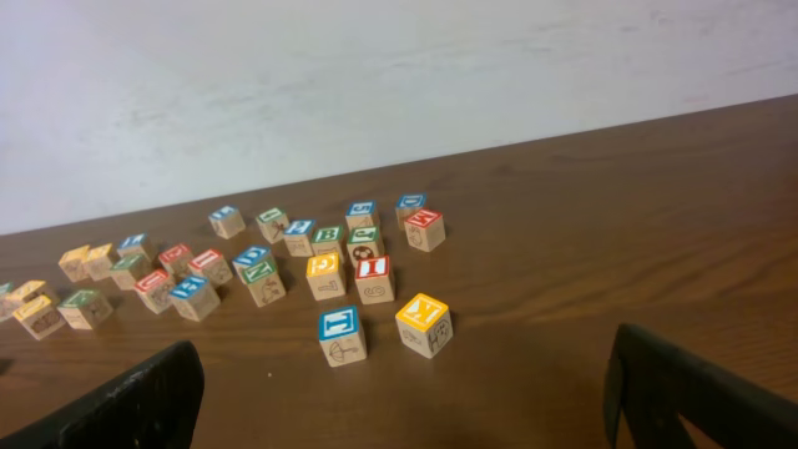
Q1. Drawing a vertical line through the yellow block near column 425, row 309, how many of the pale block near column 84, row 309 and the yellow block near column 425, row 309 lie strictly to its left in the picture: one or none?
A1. one

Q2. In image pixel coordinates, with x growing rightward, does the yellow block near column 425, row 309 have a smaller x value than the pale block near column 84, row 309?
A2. no

